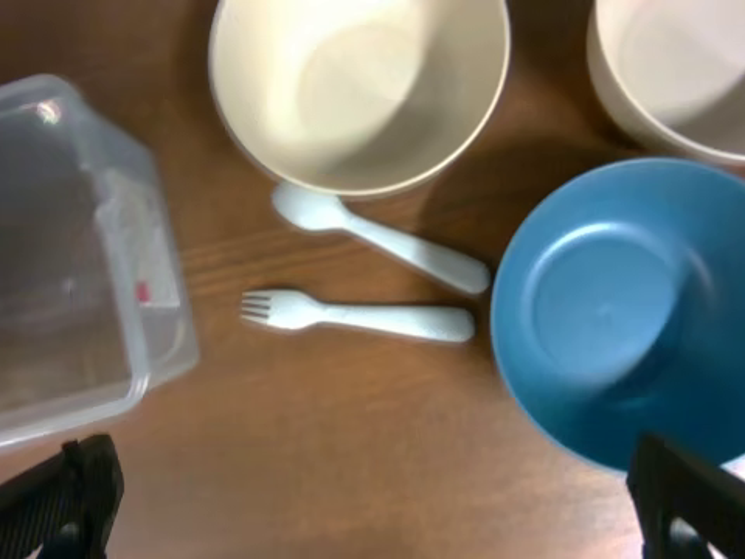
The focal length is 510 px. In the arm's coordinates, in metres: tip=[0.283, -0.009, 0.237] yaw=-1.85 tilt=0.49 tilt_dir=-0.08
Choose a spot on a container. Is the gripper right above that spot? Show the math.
Container: pixel (16, 185)
Spot straight below the gripper: (401, 347)
Gap right in the picture ≈ -0.289 m
Gap up in the picture ≈ 0.117 m
Picture right, in the arm's axes = (cos(yaw), sin(yaw)) = (cos(-1.85), sin(-1.85)) = (-0.276, -0.961)
Picture up, in the arm's axes = (-sin(yaw), cos(yaw)) = (0.961, -0.276)
Move = gap right × picture right + gap up × picture up = -0.289 × (-0.276, -0.961) + 0.117 × (0.961, -0.276) = (0.192, 0.245) m
Target = tip + move = (0.283, -0.009) + (0.192, 0.245) = (0.475, 0.236) m
Length of the move = √(0.192² + 0.245²) = 0.311 m
Lined up (within 0.02 m)? 0.311 ≥ 0.02, so no
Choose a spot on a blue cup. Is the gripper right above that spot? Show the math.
Blue cup: pixel (661, 305)
Spot straight below the gripper: (401, 347)
Gap right in the picture ≈ 0.166 m
Gap up in the picture ≈ 0.030 m
Picture right, in the arm's axes = (cos(yaw), sin(yaw)) = (cos(-1.85), sin(-1.85)) = (-0.276, -0.961)
Picture up, in the arm's axes = (-sin(yaw), cos(yaw)) = (0.961, -0.276)
Move = gap right × picture right + gap up × picture up = 0.166 × (-0.276, -0.961) + 0.030 × (0.961, -0.276) = (-0.017, -0.168) m
Target = tip + move = (0.283, -0.009) + (-0.017, -0.168) = (0.266, -0.177) m
Length of the move = √((-0.017)² + (-0.168)²) = 0.169 m
Lined up (within 0.02 m)? 0.169 ≥ 0.02, so no
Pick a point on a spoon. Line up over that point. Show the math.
Spoon: pixel (312, 210)
Spot straight below the gripper: (401, 347)
Gap right in the picture ≈ -0.061 m
Gap up in the picture ≈ 0.093 m
Picture right, in the arm's axes = (cos(yaw), sin(yaw)) = (cos(-1.85), sin(-1.85)) = (-0.276, -0.961)
Picture up, in the arm's axes = (-sin(yaw), cos(yaw)) = (0.961, -0.276)
Move = gap right × picture right + gap up × picture up = -0.061 × (-0.276, -0.961) + 0.093 × (0.961, -0.276) = (0.106, 0.033) m
Target = tip + move = (0.283, -0.009) + (0.106, 0.033) = (0.389, 0.024) m
Length of the move = √(0.106² + 0.033²) = 0.111 m
Lined up to begin with (within 0.02 m)? 0.111 ≥ 0.02, so no
